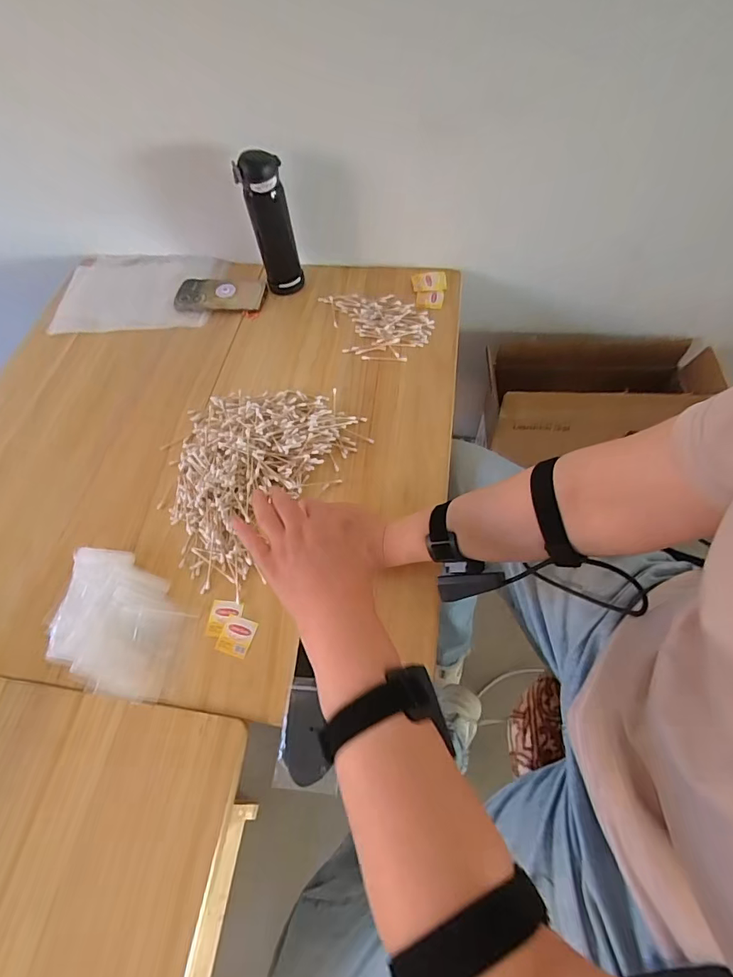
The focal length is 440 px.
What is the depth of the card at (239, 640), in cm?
52.2
